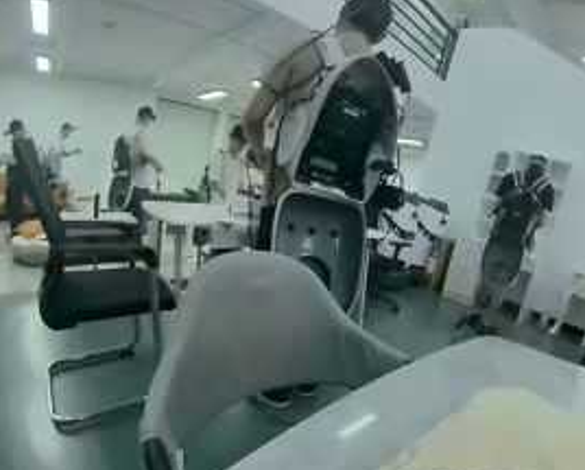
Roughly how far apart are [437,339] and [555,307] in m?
1.83

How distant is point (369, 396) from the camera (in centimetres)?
33.5

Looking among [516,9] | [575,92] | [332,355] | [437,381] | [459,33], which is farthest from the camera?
[516,9]

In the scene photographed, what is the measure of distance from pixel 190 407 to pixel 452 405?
1.329ft

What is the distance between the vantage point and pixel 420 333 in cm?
232.2

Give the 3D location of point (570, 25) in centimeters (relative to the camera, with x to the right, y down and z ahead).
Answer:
(514.7, -501.1, 502.9)

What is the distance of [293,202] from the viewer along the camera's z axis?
1.15 m

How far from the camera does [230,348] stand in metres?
0.60

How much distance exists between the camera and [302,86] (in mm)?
1157

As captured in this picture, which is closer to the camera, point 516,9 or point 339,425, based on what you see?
point 339,425

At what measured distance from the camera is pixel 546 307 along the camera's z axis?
2811 millimetres

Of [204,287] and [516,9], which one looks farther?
[516,9]

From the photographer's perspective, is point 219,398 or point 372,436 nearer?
point 372,436

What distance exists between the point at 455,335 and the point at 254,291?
222.5 centimetres

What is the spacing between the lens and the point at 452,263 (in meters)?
3.36

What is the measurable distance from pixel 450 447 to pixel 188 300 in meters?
0.47

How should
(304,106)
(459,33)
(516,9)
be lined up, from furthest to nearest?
(516,9) → (459,33) → (304,106)

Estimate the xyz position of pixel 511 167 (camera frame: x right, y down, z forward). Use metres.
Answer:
(2.417, -0.919, 3.292)

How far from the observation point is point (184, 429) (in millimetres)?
487

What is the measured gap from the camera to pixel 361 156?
4.083ft

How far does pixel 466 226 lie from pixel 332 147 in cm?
315.3

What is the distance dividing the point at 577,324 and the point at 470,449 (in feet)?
12.21

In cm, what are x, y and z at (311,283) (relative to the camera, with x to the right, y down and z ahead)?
(3.5, 9.7, 69.7)
